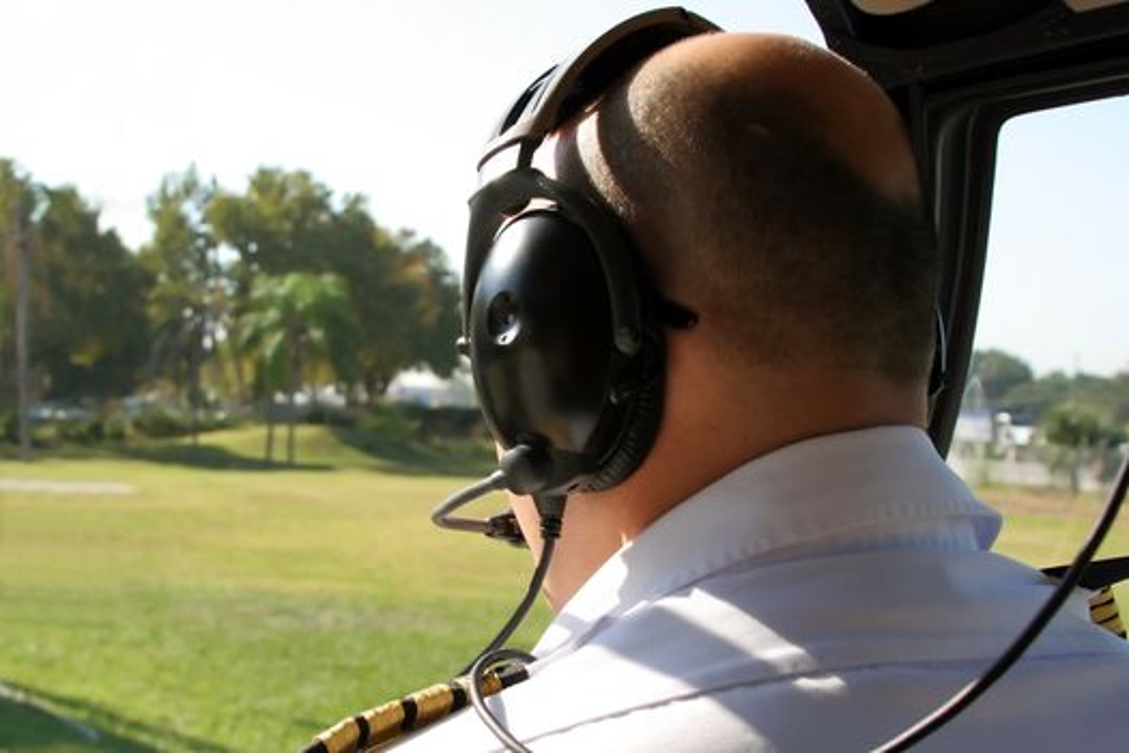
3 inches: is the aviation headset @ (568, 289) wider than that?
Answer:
yep
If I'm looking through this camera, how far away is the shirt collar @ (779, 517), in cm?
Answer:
74.8 centimetres
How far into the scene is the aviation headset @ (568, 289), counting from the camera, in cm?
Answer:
81.8 centimetres
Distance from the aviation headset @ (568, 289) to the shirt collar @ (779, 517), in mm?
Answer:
135 millimetres
